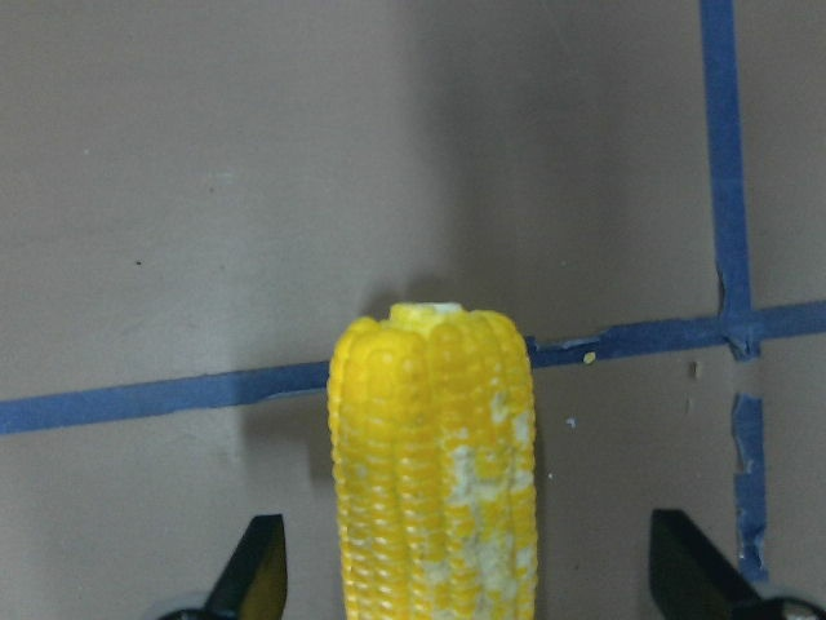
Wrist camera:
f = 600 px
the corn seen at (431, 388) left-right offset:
0.9 cm left
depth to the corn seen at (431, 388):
13.4 cm
